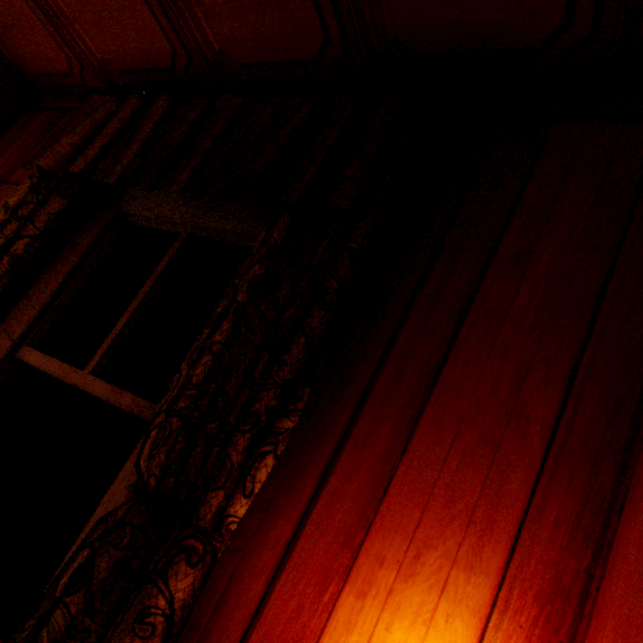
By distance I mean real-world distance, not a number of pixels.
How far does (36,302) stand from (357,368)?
1424 millimetres

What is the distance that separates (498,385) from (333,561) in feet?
1.88

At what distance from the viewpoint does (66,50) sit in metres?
2.81

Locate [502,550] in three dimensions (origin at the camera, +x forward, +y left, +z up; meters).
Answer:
(0.99, -0.38, -0.48)

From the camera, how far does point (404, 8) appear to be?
1.74m

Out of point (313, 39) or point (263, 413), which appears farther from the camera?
point (313, 39)

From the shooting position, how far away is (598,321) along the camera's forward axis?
1.20 meters

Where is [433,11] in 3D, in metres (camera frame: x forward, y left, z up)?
(1.70, -0.36, 0.97)

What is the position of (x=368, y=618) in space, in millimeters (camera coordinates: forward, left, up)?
(998, -101, -637)

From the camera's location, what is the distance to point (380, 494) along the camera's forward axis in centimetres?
114

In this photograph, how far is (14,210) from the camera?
7.27 ft

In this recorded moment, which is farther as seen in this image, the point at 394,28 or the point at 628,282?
the point at 394,28

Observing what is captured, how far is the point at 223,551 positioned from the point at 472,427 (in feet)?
2.25

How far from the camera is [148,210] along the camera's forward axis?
2127mm

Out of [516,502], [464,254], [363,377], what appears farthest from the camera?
[464,254]

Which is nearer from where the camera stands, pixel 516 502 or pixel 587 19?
pixel 516 502

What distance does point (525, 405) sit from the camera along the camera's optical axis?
115cm

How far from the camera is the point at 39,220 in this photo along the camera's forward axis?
6.91ft

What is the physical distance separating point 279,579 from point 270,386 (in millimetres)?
454

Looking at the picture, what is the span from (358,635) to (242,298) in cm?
89

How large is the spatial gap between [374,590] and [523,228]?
1.04 meters

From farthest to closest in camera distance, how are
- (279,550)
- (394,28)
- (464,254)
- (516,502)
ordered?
(394,28) → (464,254) → (279,550) → (516,502)

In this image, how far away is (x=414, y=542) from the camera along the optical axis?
3.46 feet
